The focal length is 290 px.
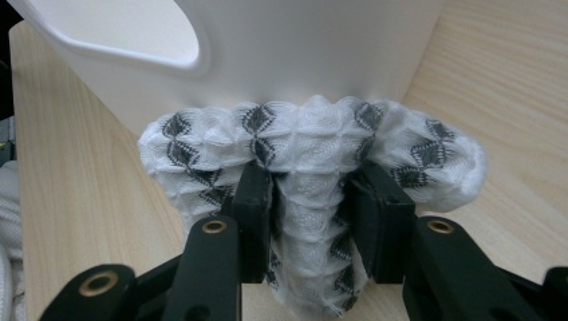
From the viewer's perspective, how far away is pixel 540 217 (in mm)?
134

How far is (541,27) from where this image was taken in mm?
217

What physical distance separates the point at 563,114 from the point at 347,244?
16.9 centimetres

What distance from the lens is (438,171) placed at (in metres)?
0.090

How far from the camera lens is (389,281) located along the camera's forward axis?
0.076m

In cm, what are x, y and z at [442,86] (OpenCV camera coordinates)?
(10.7, -5.0, 19.4)

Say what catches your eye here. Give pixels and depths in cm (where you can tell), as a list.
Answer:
- basket wall [322,46]
- cloth [308,134]: 8.2 cm

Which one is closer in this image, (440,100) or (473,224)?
(473,224)

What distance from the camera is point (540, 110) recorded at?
0.560 feet

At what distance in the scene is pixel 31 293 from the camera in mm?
147

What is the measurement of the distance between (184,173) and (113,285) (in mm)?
44

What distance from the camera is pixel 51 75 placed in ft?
0.896

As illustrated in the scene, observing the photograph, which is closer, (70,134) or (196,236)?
(196,236)

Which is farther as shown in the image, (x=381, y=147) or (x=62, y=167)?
(x=62, y=167)

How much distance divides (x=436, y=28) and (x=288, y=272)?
236mm

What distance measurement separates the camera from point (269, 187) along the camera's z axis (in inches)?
3.24

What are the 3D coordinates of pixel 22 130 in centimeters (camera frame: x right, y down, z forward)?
(-20.6, -2.3, 22.8)
